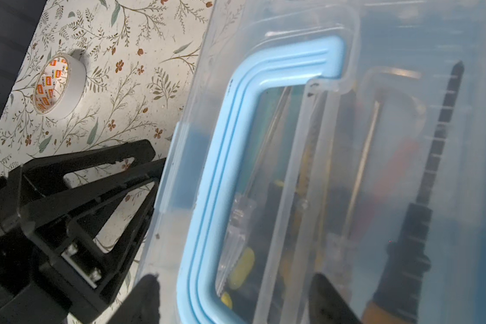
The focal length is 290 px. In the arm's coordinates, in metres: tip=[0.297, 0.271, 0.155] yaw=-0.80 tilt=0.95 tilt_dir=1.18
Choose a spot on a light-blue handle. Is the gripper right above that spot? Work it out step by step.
Light-blue handle: at (285, 65)
Going straight down, the gripper lands at: (327, 264)
Gap right in the image ≈ 0.019 m (measured in the arm's xy plane; from this camera angle, the point appears left of the landing spot)
Gap up in the image ≈ 0.082 m
Image right, in the arm's axes = (cos(yaw), sin(yaw)) = (cos(-0.80), sin(-0.80)) = (0.697, -0.717)
Image up, in the arm's axes = (-sin(yaw), cos(yaw)) = (0.717, 0.697)
Move = gap right * image right + gap up * image up = 0.019 * (0.697, -0.717) + 0.082 * (0.717, 0.697) = (0.072, 0.044) m
New position = tip + move = (0.297, 0.271) + (0.072, 0.044) = (0.369, 0.315) m
Distance to move = sqrt(0.072^2 + 0.044^2) = 0.084 m
Lined up (within 0.02 m)? 0.084 >= 0.02, so no
